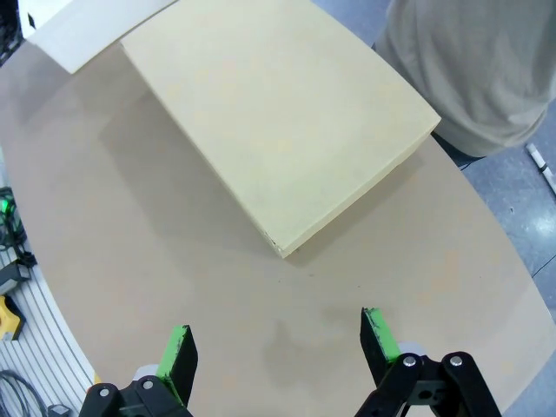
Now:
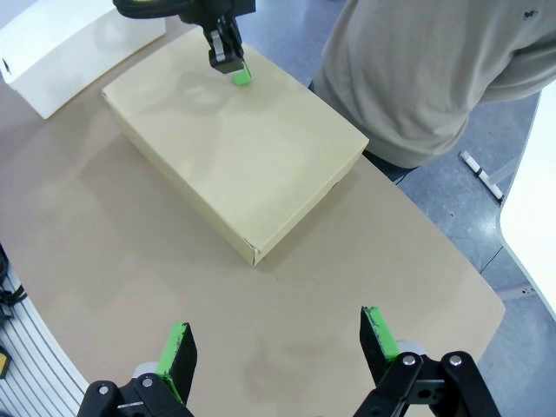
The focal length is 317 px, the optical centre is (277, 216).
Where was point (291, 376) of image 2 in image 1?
[309, 390]
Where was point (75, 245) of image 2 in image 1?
[87, 213]
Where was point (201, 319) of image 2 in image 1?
[215, 312]
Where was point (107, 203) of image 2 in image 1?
[125, 168]
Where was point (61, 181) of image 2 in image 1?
[80, 141]
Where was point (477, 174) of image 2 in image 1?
[541, 170]
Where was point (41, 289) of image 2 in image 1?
[51, 259]
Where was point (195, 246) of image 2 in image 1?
[217, 226]
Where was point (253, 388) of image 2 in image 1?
[264, 397]
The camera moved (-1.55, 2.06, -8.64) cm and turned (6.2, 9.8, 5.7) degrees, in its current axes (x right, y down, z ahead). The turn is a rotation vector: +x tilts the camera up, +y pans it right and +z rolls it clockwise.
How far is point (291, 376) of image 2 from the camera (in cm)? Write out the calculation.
In image 1: (309, 390)
Lens distortion: too large to triangulate
Depth by eye ~ 42.1 cm
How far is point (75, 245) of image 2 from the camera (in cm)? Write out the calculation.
In image 1: (87, 213)
Lens distortion: too large to triangulate
Depth by eye ~ 44.6 cm
